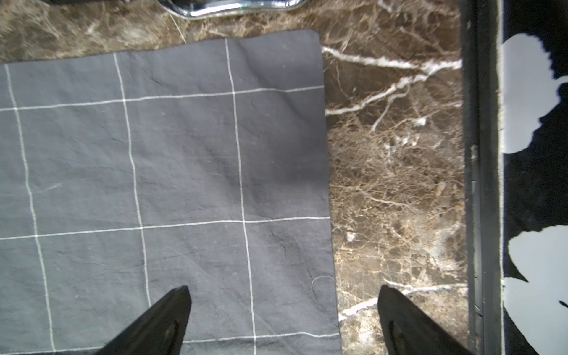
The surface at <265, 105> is 0.000 meters above the table.
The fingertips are 0.078 meters off the table.
